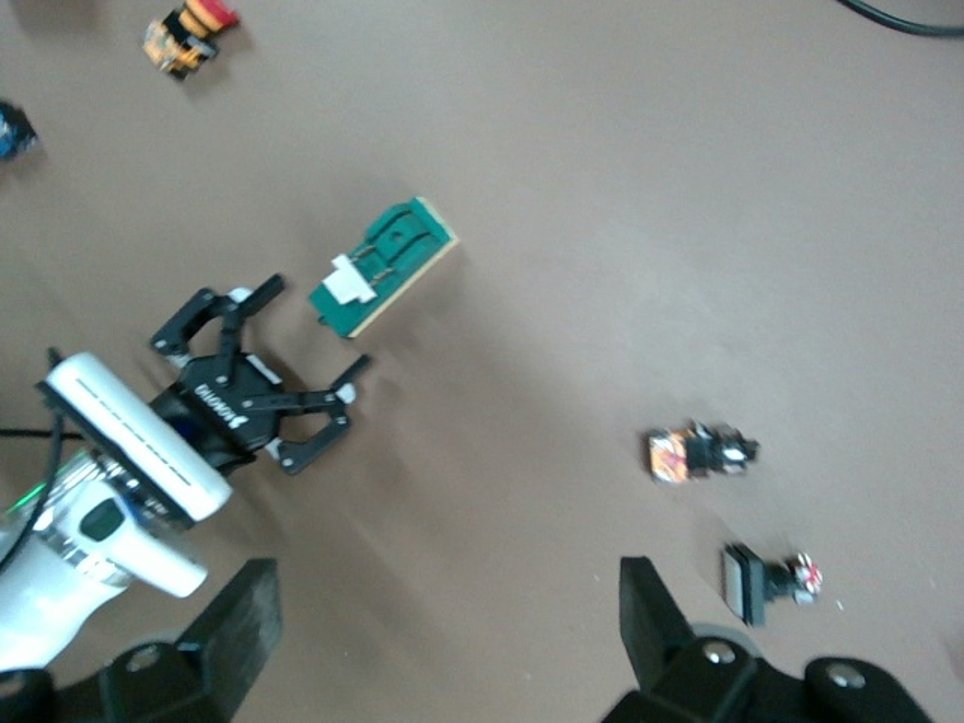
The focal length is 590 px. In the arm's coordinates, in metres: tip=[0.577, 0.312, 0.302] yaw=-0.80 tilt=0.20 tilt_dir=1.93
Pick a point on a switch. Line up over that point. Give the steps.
Switch: pixel (384, 271)
Where the gripper would land: (538, 422)
Error right in the picture ≈ -0.111 m
Error up in the picture ≈ 0.119 m
Picture right, in the arm's axes = (cos(yaw), sin(yaw)) = (cos(-0.80), sin(-0.80)) = (0.697, -0.717)
Picture up, in the arm's axes = (-sin(yaw), cos(yaw)) = (0.717, 0.697)
Move = error right · picture right + error up · picture up = -0.111 · (0.697, -0.717) + 0.119 · (0.717, 0.697) = (0.008, 0.163) m
Goal = tip + move = (0.577, 0.312) + (0.008, 0.163) = (0.585, 0.475) m
Length of the move = √(0.008² + 0.163²) = 0.163 m
Lined up to begin with (within 0.02 m)? 0.163 ≥ 0.02, so no
